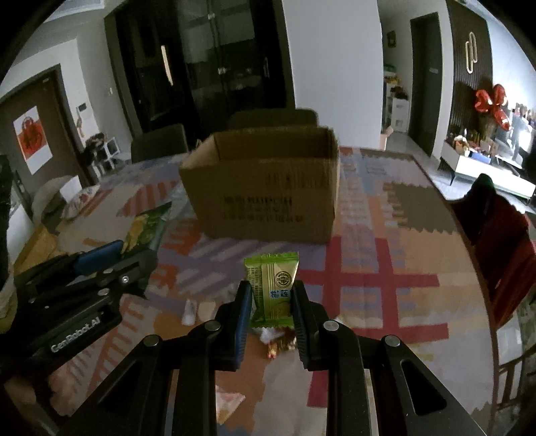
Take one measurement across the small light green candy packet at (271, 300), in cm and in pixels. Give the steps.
Actual size ≈ 4.3 cm
Edge pixels: (271, 253), (271, 327)
Size in pixels = 327 − 253 = 74 px
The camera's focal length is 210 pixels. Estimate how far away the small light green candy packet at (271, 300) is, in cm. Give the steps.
Depth = focal length × actual size / size in pixels = 210 × 4.3 / 74 = 12.2 cm
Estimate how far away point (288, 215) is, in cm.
30.0
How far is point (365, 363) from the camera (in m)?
0.06
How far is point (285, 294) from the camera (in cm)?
11.3
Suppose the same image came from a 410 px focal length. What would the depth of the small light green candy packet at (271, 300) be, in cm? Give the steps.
Depth = focal length × actual size / size in pixels = 410 × 4.3 / 74 = 23.8 cm
